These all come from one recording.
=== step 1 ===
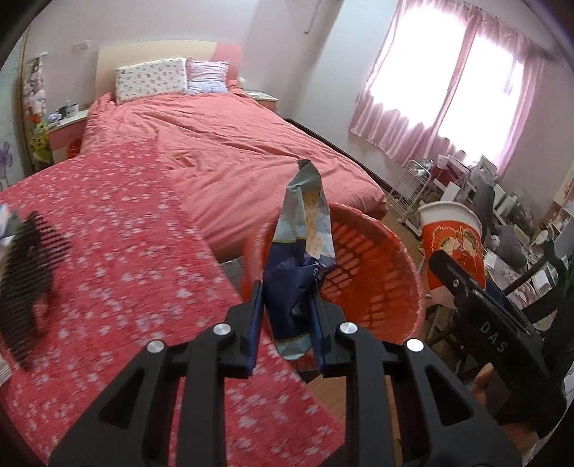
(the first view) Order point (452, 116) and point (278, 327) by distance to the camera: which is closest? point (278, 327)
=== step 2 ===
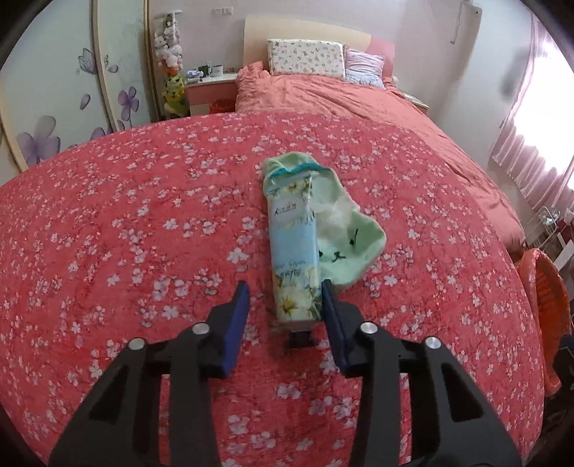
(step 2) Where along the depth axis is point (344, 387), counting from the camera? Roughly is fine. approximately 0.10 m
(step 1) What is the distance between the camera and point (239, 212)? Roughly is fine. approximately 0.65 m
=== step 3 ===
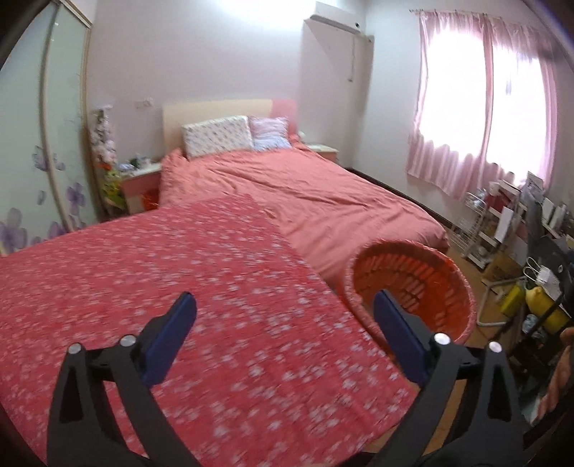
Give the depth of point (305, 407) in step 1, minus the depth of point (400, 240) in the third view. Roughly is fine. -0.28 m
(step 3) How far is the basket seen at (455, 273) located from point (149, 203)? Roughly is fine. approximately 1.97 m
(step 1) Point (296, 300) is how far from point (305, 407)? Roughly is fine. approximately 0.12 m
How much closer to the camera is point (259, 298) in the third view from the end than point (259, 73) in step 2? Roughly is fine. 1.19 m
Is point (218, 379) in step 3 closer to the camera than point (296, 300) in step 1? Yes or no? no
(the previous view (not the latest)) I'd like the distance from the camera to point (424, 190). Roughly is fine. approximately 0.22 m
